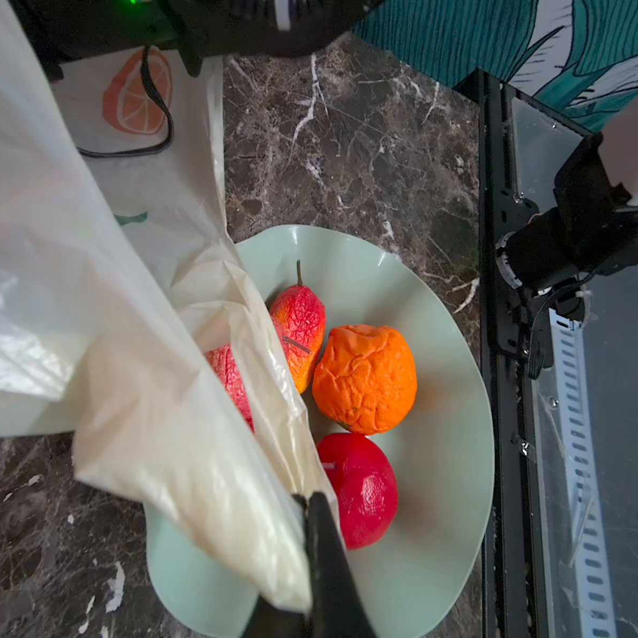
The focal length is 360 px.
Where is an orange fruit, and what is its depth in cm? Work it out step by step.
Location: (364, 375)
Opposite edges: (313, 377), (416, 382)
Size in the image = √((416 − 313)² + (382 − 377)²) = 103 px
Real size ≈ 6.5 cm
Distance from the camera = focal length × real size / size in the image = 360 × 6.5 / 103 = 22.7 cm
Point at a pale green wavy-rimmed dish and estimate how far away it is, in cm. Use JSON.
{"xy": [410, 572], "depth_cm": 20.2}
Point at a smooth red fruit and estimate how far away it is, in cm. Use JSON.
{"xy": [357, 466], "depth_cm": 20.4}
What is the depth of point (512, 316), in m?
0.355
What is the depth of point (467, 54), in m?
0.509
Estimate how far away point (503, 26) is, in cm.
47.2
